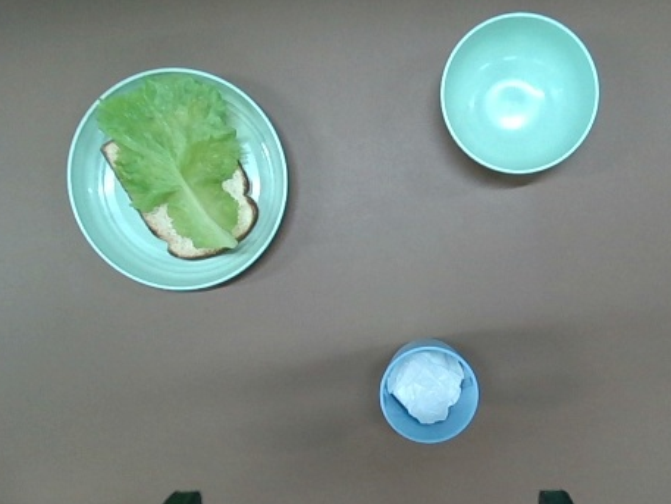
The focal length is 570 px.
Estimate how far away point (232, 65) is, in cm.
53.1
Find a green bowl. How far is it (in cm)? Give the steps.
Location: (519, 90)
Edge pixels: (519, 13), (519, 174)
Size in the image = 174 − 13 = 161 px
Real size ≈ 13.5 cm
Depth = focal length × real size / size in the image = 570 × 13.5 / 161 = 47.8 cm
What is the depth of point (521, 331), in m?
0.56
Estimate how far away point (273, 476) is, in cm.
56.5
